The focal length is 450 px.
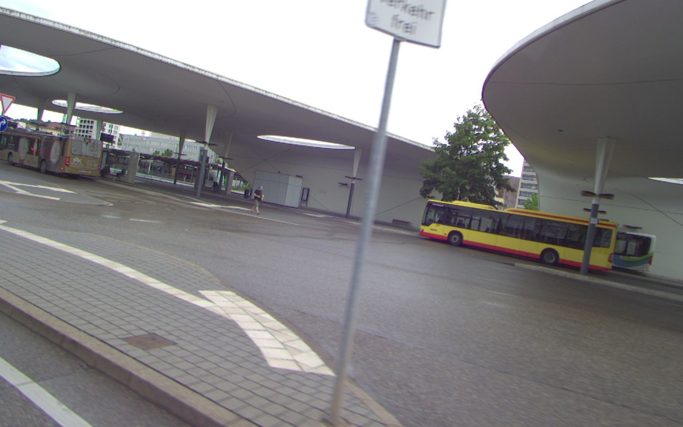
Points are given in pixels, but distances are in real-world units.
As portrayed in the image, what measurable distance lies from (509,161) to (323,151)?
23738 millimetres

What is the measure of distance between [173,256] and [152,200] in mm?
17570

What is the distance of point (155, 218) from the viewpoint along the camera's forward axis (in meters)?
16.0

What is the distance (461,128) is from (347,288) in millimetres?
27539

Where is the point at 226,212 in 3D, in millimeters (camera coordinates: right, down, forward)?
(-6308, -41, 24624)

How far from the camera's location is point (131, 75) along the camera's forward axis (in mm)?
27971

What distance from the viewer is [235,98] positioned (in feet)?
98.9

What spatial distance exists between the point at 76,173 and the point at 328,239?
2295cm

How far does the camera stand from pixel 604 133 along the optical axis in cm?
2134

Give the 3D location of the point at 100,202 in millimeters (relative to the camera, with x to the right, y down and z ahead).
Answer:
(-9808, -419, 18081)

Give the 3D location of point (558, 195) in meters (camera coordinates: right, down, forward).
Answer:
(19.99, -1.63, 41.58)

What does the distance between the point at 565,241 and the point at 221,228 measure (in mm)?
21340

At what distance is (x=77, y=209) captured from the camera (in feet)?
49.1

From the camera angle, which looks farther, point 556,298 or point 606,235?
point 606,235

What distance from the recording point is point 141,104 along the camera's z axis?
39.7 meters

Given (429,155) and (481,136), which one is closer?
(481,136)

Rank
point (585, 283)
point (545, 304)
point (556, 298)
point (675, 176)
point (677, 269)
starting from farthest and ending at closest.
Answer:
point (677, 269), point (675, 176), point (585, 283), point (556, 298), point (545, 304)

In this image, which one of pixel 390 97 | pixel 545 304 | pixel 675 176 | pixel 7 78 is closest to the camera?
pixel 390 97

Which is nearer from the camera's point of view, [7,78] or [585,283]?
[585,283]

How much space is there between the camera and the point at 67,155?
31331 millimetres

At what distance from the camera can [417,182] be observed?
49.1m

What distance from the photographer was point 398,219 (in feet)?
164

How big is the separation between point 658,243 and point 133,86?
4292cm
